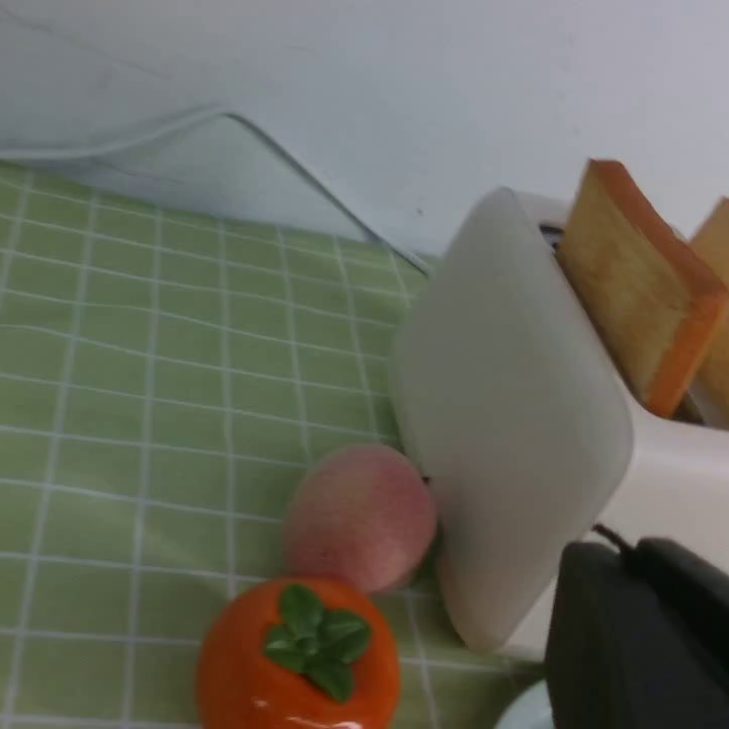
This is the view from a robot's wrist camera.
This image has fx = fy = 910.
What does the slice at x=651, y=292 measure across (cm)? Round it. Close to 6 centimeters.
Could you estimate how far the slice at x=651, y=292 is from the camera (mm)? The depth is 395 millimeters.
